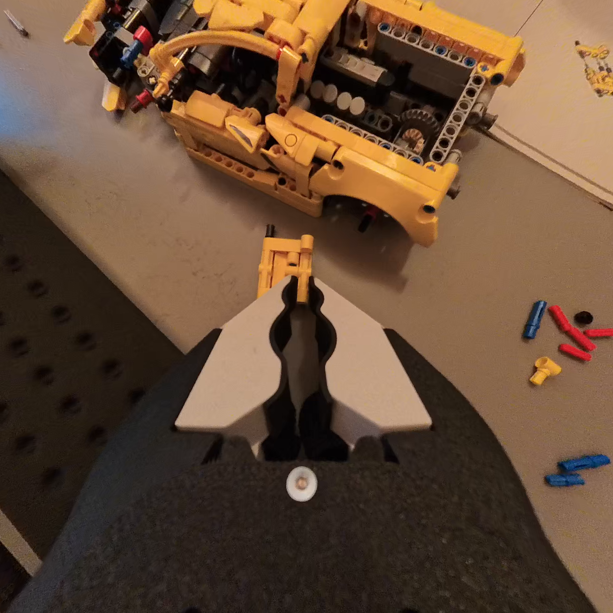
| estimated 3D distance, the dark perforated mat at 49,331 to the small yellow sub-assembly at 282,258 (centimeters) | 13.0 |
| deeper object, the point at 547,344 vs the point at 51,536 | point at 547,344 |
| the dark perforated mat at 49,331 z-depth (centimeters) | 13.6 |
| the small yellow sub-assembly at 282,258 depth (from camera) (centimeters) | 15.7 |
